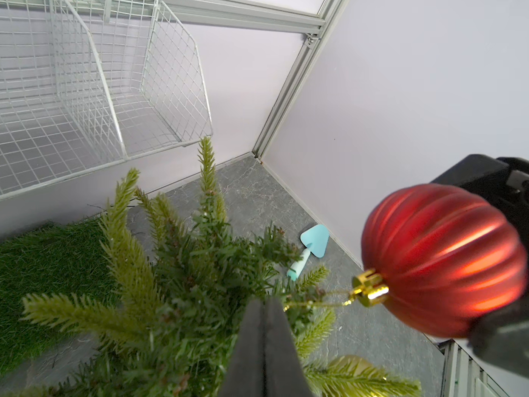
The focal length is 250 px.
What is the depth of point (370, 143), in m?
0.633
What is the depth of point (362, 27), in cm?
58.0
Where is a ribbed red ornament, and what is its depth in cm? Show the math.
Location: (442, 246)
Edges: (387, 295), (500, 212)
Size in pixels = √((500 - 387)² + (295 - 212)²) = 140 px
True size ≈ 4.8 cm
Depth = focal length × true size / size in pixels = 250 × 4.8 / 140 = 8.6 cm
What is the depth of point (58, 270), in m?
0.385
